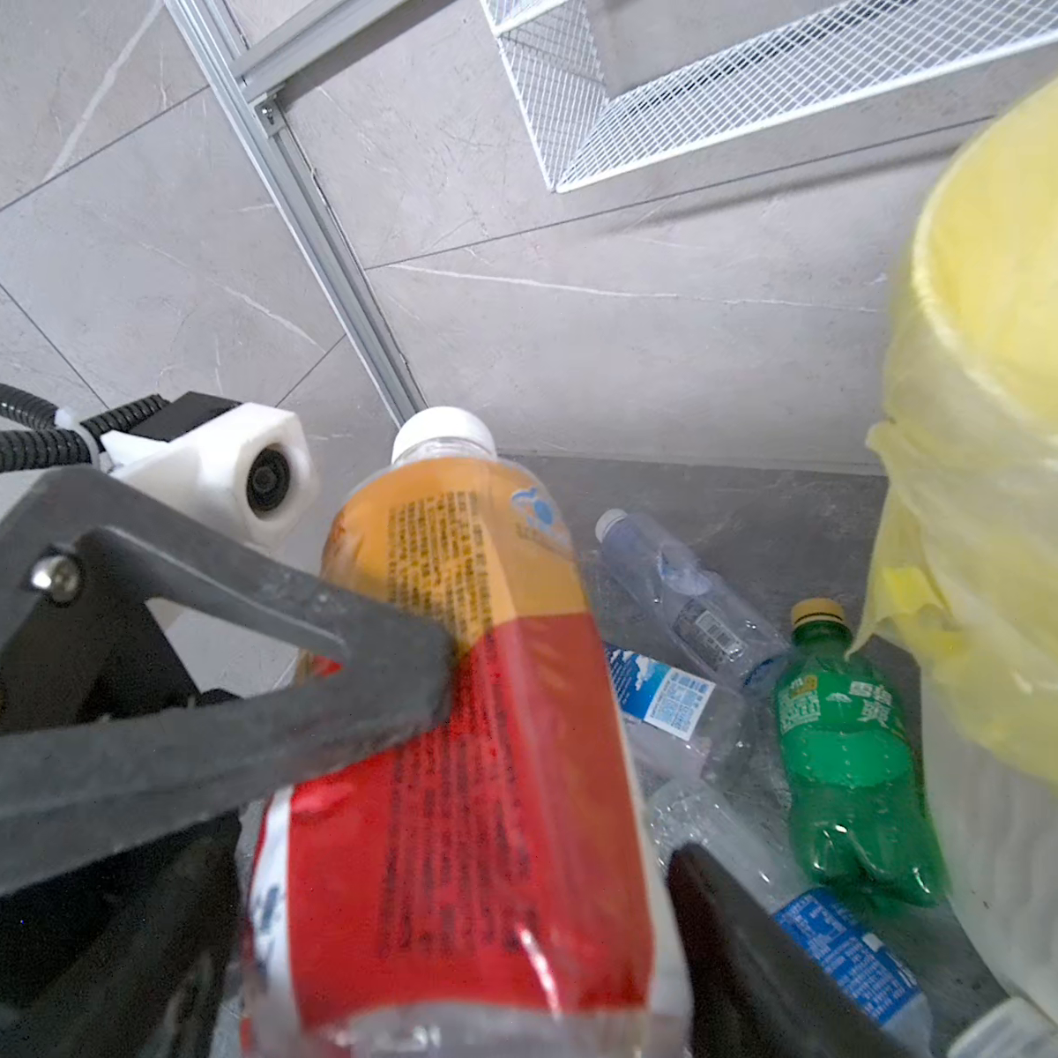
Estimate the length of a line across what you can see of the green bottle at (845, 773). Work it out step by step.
True size ~ 15.8 cm
Endpoints: (800, 603), (878, 896)
Apparent size = sqrt((878 - 800)**2 + (896 - 603)**2) = 303 px
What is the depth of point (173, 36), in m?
0.533
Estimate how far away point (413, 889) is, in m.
0.070
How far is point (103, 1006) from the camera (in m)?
0.062
